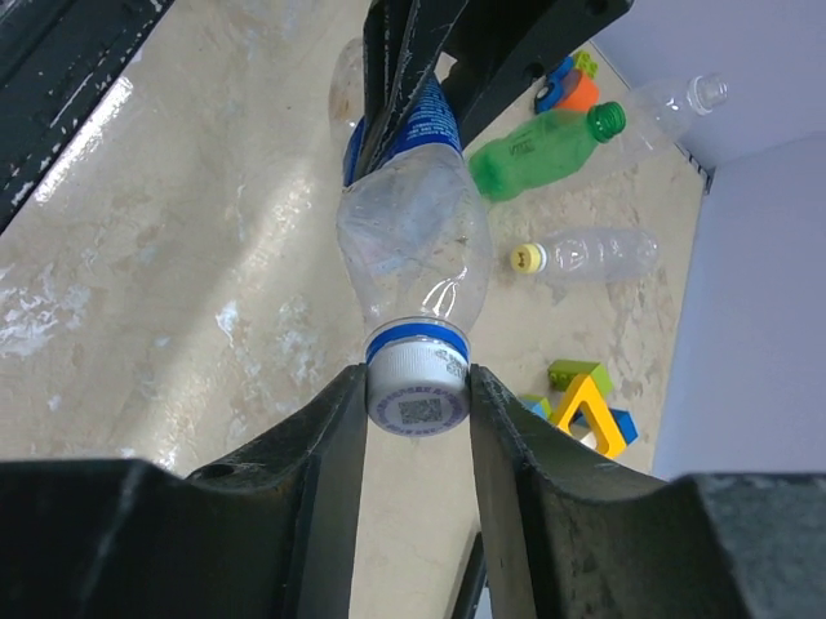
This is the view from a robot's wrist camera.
How much jaw opening does the green cap near [607, 119] require?
1. 1.6 cm 2. 2.9 cm
2

Kindly provide the distance between the green cap near [607, 119] and the yellow cap near [523, 258].
1. 15.1 cm 2. 26.5 cm
1

Order the green bottle near [542, 148] and the yellow cap near [523, 258] by distance to the camera: which is closest?
1. the yellow cap 2. the green bottle
2

